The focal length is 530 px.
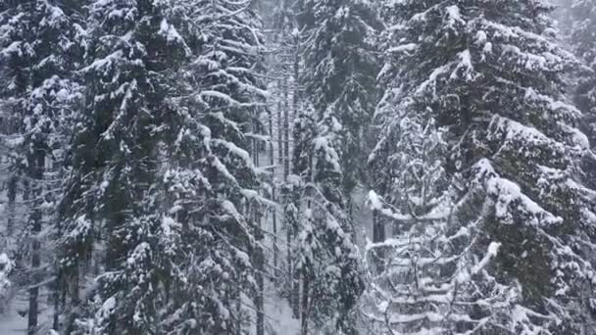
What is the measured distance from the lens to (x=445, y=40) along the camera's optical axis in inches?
471

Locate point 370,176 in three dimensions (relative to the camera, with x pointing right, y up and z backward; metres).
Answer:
(2.99, -0.39, -21.88)

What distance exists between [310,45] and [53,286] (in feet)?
50.0

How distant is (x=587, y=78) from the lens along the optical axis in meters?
23.1

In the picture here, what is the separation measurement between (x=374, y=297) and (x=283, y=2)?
94.8ft

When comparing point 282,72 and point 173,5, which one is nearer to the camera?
point 173,5

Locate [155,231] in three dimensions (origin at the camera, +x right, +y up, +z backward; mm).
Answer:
(-3371, -1518, -12469)

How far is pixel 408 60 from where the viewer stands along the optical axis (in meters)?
13.4

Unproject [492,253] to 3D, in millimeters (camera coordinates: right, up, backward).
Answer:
(2703, -1191, -7328)

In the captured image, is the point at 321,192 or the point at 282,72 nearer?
the point at 321,192

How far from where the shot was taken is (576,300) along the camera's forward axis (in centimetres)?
1187

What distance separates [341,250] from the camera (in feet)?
62.7

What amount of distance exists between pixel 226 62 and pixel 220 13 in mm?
1840

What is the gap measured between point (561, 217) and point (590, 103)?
1436 centimetres

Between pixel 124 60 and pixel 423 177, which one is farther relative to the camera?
pixel 124 60

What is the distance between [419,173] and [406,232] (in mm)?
1160

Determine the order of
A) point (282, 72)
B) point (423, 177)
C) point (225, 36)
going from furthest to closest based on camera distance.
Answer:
1. point (282, 72)
2. point (225, 36)
3. point (423, 177)

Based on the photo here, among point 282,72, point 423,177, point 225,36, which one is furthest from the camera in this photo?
point 282,72

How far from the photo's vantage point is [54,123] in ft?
60.1

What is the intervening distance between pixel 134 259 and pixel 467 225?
730 cm

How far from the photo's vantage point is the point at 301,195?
19.2 m

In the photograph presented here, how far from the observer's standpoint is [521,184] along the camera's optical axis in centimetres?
1180

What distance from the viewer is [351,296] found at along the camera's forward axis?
1930 centimetres
